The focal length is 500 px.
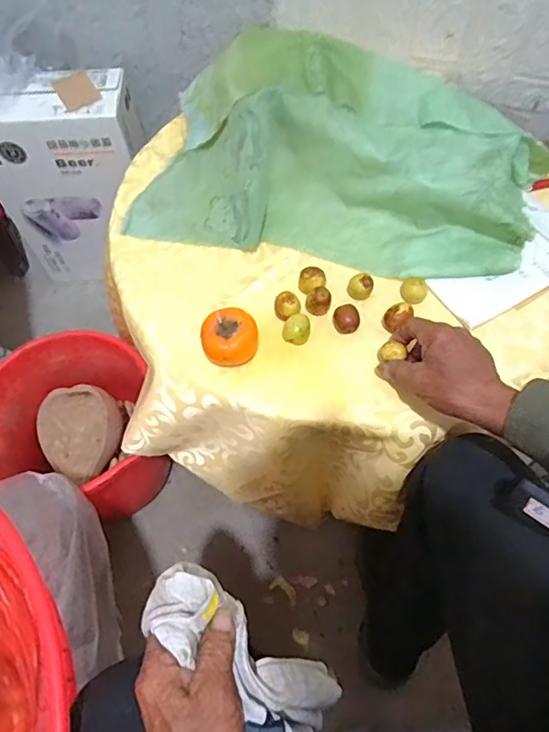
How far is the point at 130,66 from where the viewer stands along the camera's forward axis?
920 millimetres

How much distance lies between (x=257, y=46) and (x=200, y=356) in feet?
1.303

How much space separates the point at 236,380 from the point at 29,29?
76.1 centimetres

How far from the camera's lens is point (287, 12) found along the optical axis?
75.3cm

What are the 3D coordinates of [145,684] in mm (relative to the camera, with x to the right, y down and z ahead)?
(-85, 211, 330)

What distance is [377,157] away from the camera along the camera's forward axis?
23.22 inches

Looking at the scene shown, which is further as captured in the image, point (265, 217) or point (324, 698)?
point (265, 217)

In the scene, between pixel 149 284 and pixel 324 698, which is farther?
pixel 149 284

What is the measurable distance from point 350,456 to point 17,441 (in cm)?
56.4

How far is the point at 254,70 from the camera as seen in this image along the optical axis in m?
0.627

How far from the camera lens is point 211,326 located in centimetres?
52.0

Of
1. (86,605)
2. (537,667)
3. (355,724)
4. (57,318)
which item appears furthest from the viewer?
(57,318)

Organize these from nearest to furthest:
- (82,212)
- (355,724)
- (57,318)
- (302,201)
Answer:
(302,201), (355,724), (82,212), (57,318)

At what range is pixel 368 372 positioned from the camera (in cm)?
54.5

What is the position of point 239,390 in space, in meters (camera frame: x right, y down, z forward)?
(-0.037, 0.026, 0.536)

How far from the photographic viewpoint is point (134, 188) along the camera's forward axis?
678 mm

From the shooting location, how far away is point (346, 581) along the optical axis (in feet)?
2.740

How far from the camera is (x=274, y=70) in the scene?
0.631 metres

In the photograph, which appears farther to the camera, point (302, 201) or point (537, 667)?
point (302, 201)

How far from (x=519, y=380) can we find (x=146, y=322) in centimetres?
41.5

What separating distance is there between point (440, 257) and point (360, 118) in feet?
0.638

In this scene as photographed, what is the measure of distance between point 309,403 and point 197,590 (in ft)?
0.730

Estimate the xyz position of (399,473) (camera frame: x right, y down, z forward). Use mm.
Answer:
(136, 118, 542)
